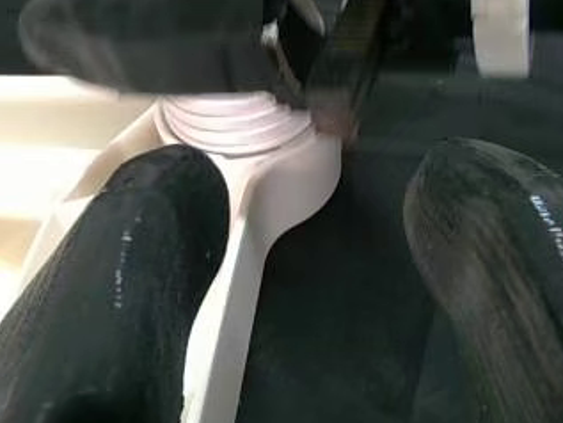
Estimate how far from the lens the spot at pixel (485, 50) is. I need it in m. The spot at pixel (485, 50) sits about 0.142 m away.
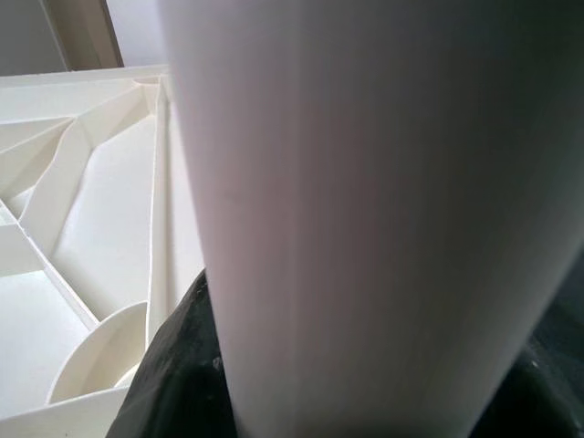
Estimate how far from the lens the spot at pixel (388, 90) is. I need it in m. The spot at pixel (388, 90) sits about 0.044 m away.
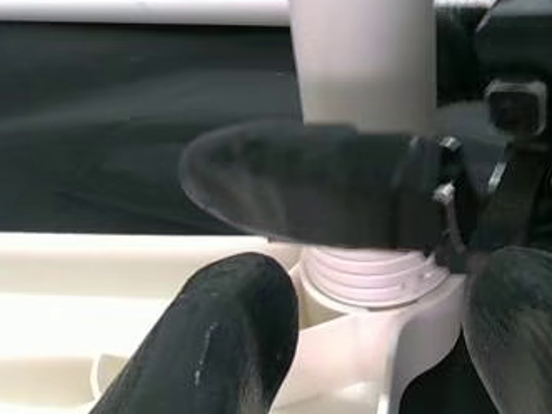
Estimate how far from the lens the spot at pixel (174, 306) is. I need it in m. The spot at pixel (174, 306) sits about 0.082 m away.
